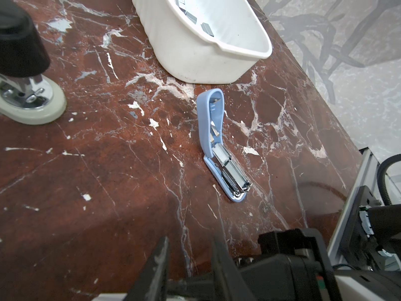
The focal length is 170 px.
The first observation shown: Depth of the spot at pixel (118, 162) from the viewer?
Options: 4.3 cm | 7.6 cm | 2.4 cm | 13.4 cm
13.4 cm
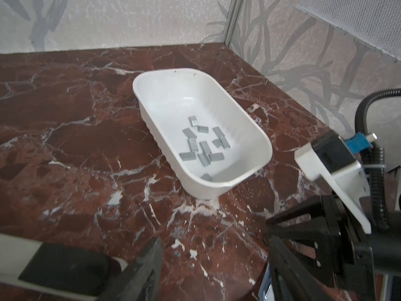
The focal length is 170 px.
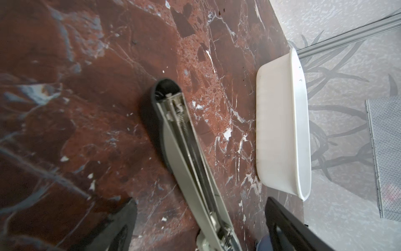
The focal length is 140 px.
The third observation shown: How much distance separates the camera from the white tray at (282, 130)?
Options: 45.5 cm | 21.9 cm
21.9 cm
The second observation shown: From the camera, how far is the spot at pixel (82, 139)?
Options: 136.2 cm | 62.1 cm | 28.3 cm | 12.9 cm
28.3 cm
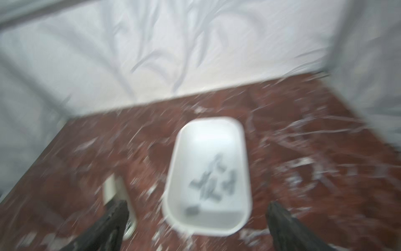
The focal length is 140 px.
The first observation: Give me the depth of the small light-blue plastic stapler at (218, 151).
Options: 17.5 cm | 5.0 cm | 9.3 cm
17.5 cm
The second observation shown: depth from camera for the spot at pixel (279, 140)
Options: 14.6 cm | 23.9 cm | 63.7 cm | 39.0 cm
39.0 cm
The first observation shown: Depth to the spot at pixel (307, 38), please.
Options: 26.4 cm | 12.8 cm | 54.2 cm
54.2 cm
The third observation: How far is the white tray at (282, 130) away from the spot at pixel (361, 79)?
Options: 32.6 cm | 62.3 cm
62.3 cm
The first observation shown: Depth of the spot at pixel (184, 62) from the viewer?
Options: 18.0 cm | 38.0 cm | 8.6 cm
18.0 cm
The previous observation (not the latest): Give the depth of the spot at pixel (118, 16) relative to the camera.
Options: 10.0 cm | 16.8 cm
10.0 cm
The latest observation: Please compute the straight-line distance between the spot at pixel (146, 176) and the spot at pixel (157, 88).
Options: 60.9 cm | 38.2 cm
38.2 cm
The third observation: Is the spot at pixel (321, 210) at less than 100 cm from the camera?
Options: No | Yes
Yes
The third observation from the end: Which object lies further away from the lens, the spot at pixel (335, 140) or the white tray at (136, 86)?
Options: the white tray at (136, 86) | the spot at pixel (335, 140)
the white tray at (136, 86)
